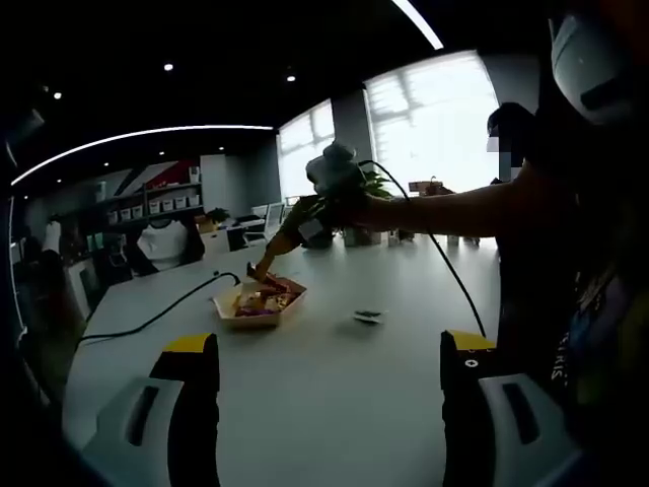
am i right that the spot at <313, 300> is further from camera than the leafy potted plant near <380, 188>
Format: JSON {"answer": false}
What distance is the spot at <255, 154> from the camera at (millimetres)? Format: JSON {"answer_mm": 4573}
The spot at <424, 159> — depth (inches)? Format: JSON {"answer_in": 83.7}
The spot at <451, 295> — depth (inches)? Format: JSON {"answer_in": 15.1}
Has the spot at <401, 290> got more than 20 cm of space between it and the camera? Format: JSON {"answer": true}
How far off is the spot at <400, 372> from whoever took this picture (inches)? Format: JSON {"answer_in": 8.6}
